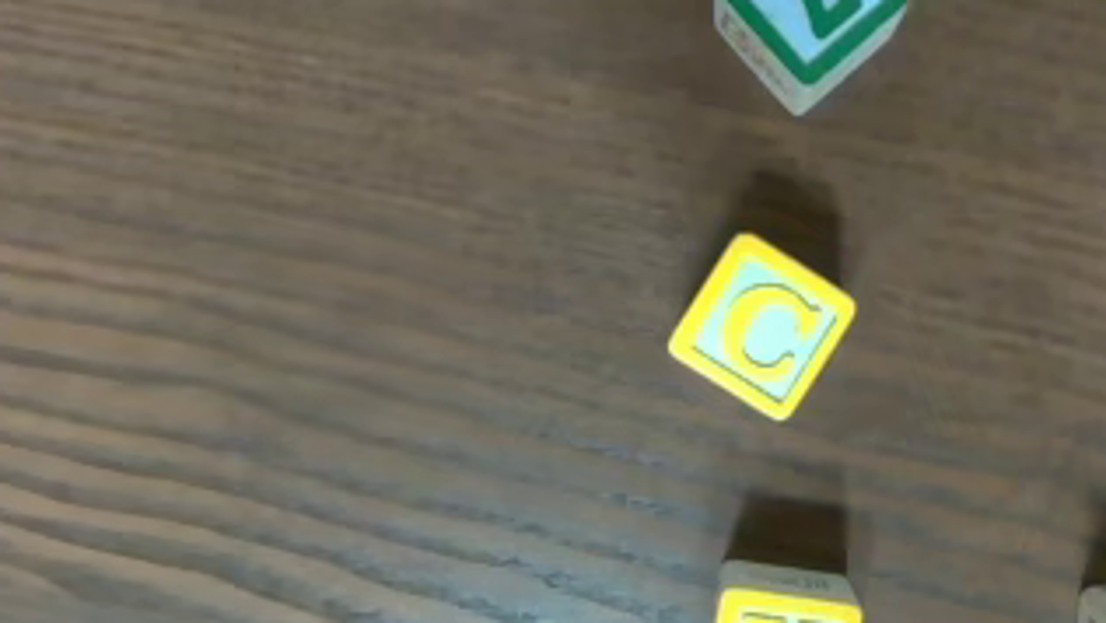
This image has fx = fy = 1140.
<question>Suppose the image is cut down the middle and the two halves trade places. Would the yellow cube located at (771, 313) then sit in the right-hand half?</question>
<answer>no</answer>
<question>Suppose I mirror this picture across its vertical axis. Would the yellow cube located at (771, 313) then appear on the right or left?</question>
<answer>left</answer>
